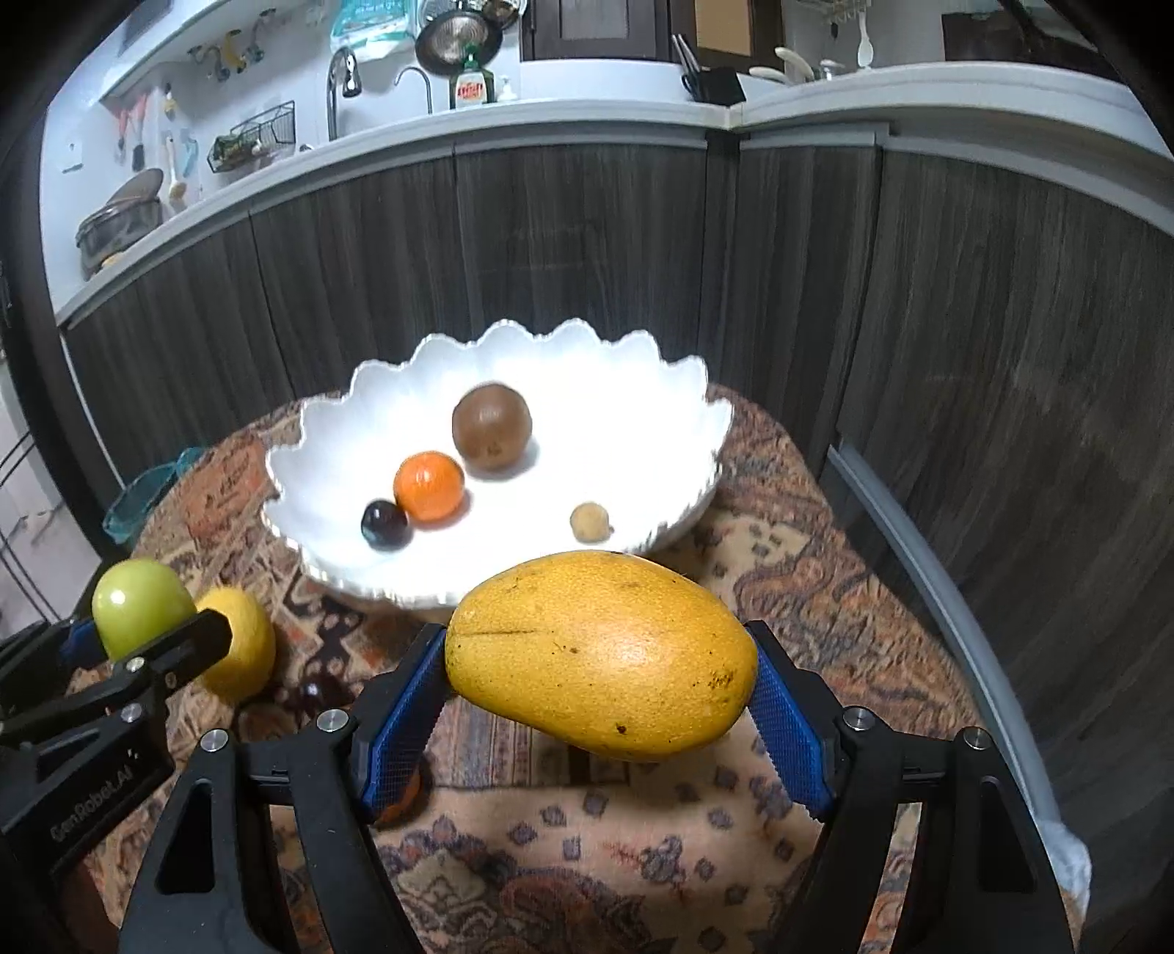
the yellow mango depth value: 8.8 cm
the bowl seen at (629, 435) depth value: 31.1 cm
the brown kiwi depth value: 27.9 cm
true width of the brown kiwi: 5.3 cm
